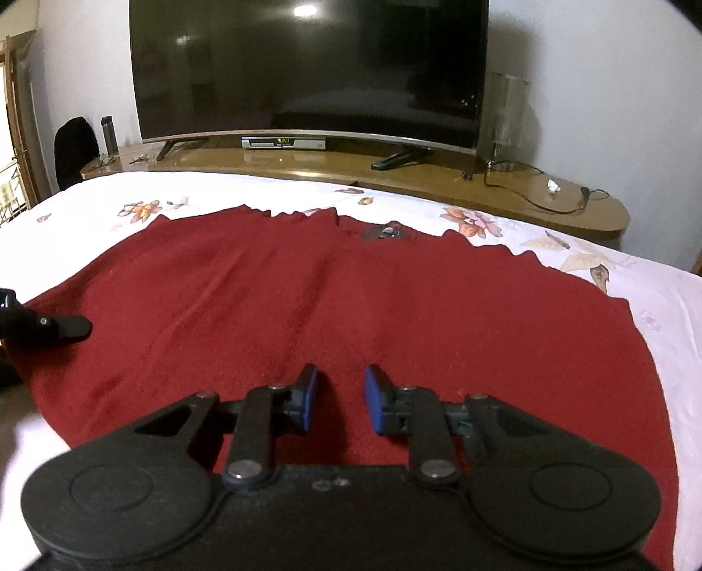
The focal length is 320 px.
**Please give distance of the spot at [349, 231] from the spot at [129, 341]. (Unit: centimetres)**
19.7 centimetres or so.

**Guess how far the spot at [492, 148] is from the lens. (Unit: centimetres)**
It's 78.2 centimetres away.

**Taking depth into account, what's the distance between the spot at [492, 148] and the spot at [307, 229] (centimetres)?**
My estimate is 77.3 centimetres.

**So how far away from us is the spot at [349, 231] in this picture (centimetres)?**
Maybe 28.5 centimetres.

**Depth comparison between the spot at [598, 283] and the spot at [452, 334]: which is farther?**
My answer is the spot at [598, 283].

